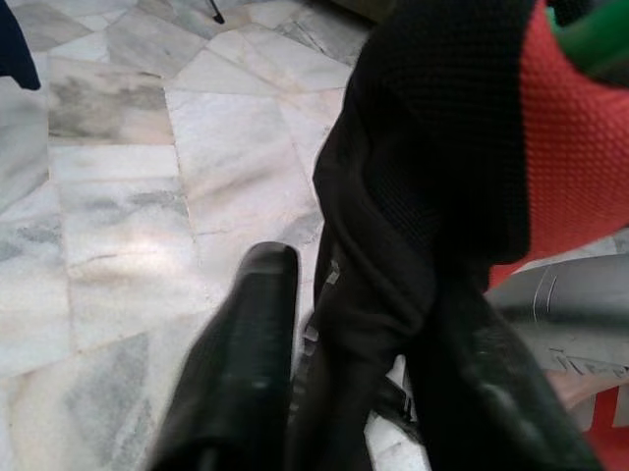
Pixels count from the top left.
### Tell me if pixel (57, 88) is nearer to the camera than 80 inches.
yes

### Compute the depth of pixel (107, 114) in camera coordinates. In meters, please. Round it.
roughly 1.09 meters

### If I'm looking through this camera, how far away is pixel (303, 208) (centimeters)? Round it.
roughly 105 centimeters

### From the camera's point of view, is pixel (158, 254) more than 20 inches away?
yes

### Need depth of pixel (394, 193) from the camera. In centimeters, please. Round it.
roughly 6 centimeters

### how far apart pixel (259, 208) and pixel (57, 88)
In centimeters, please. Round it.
roughly 69 centimeters

